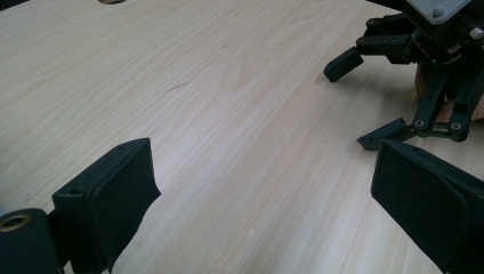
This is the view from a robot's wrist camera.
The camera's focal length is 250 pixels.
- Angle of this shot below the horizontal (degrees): 54 degrees
